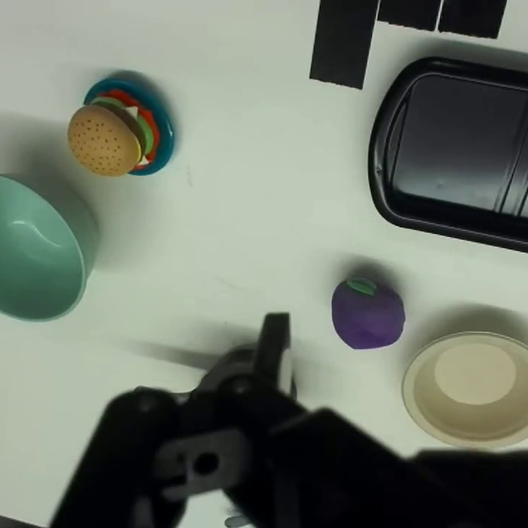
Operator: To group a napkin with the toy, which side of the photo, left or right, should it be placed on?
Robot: Right
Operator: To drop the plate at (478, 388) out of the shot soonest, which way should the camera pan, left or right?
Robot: Left
